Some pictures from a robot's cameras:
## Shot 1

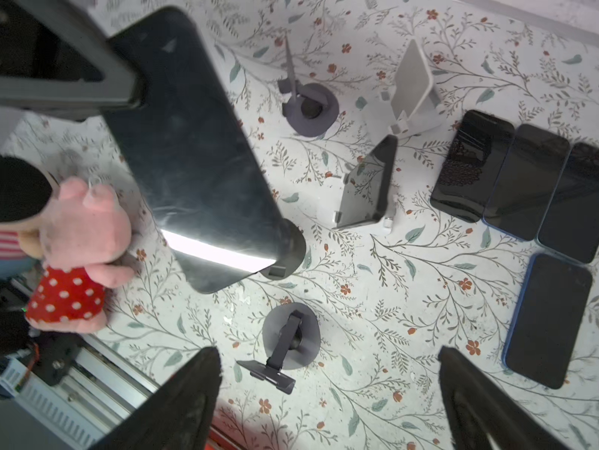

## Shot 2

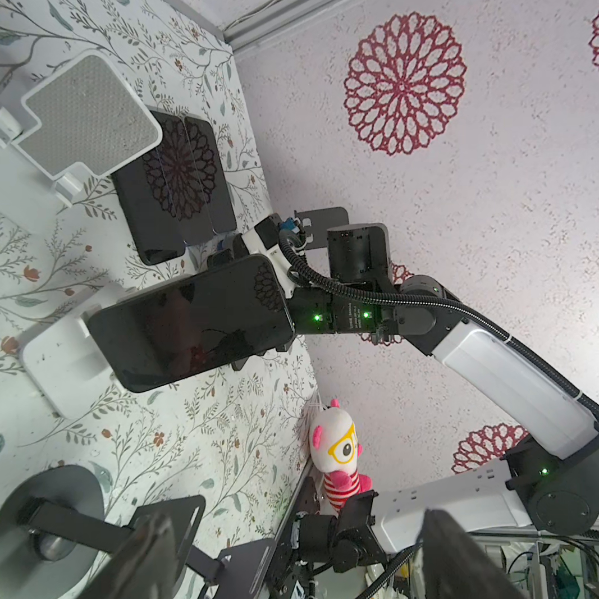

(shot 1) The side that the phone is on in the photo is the right.
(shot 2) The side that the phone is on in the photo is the left.
